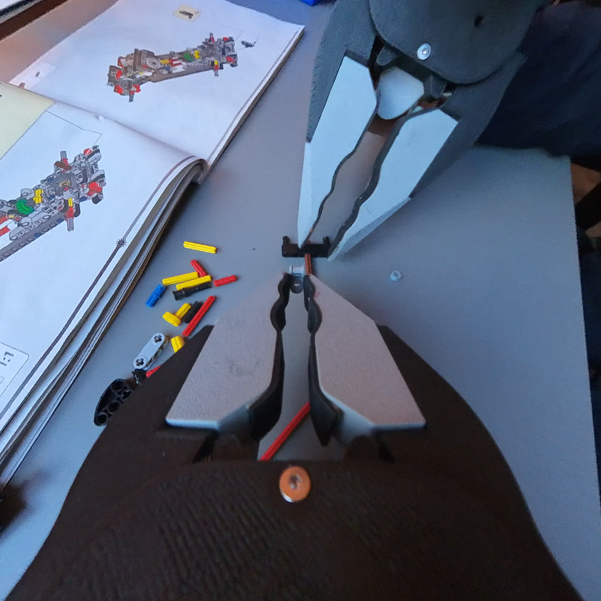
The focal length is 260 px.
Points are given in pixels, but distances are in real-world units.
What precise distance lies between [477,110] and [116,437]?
19.7cm

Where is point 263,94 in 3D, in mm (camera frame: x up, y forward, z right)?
(213, 271, -39)

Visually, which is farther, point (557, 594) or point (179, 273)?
point (179, 273)

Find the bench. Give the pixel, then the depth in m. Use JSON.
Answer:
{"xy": [459, 292], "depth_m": 0.210}

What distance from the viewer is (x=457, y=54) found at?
121 millimetres

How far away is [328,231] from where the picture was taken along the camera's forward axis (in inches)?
8.49

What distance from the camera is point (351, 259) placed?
0.683ft

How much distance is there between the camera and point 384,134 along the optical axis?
0.20 meters

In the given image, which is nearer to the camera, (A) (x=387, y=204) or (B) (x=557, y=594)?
(B) (x=557, y=594)

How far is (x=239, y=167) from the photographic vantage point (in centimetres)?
23.0

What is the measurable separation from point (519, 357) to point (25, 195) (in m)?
0.37

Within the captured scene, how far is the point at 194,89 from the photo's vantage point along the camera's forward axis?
0.25 meters

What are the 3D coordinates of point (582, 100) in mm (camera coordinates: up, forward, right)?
(174, 231, 246)

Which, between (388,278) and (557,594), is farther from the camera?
(388,278)

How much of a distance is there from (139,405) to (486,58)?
0.19 m

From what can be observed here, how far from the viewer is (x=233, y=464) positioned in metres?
0.05

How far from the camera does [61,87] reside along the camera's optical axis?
23.0 centimetres

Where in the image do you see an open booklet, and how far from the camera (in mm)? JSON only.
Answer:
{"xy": [104, 157], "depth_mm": 190}

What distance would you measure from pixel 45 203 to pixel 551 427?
14.66 inches
